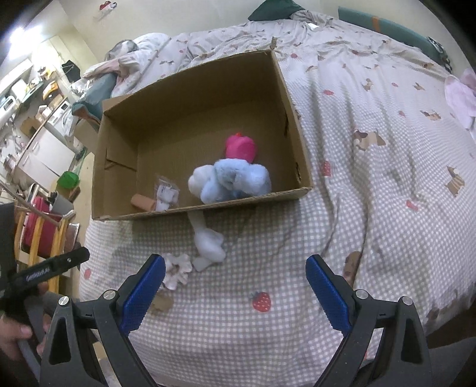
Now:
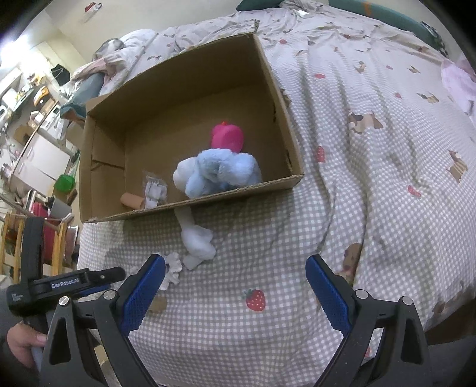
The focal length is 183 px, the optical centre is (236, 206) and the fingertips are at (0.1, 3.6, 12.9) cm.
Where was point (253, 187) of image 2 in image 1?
[266, 196]
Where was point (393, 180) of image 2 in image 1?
[392, 195]
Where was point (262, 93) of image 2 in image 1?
[275, 108]
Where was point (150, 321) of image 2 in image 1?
[155, 319]
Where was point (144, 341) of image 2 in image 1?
[148, 339]
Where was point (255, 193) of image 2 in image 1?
[264, 202]
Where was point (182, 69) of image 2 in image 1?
[200, 79]
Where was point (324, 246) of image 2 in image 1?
[327, 253]
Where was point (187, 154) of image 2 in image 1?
[201, 162]
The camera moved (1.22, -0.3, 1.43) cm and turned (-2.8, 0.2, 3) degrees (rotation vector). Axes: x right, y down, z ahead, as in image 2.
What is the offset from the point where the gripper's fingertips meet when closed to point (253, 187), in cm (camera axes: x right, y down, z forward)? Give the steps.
In image 1: (266, 196)
Lens distortion: small
Without the rotation = (266, 196) rotated by (2.8, -0.2, -3) degrees = (265, 185)
Parallax in x = 265 - 253 = 12 px
Pixels from centre = 265 - 236 = 29 px
Depth = (focal length * move right - pixels from centre * move ahead) / parallax = (183 * 1.22 - 29 * 1.43) / 12 = (223.26 - 41.47) / 12 = 181.79 / 12 = 15.1 cm
Right of the camera = (x - centre x) * depth / focal length = (253 - 236) * 15.1 / 183 = 1.4 cm
Down from the camera = (y - centre y) * depth / focal length = (187 - 206) * 15.1 / 183 = -1.6 cm
From the fingertips = (right, down, depth) - fingertips = (1.4, -1.6, 15.1) - (0.1, 3.6, 12.9) = (1.3, -5.2, 2.2) cm
Between the fingers? no
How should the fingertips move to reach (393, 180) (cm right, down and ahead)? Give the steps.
In image 1: (392, 195)
Lens distortion: too large to triangulate
Estimated depth: about 16.5 cm
Right of the camera: about 19.6 cm
Down from the camera: about -3.2 cm
From the fingertips = (right, down, depth) - fingertips = (19.6, -3.2, 16.5) - (0.1, 3.6, 12.9) = (19.5, -6.8, 3.6) cm
Between the fingers? no
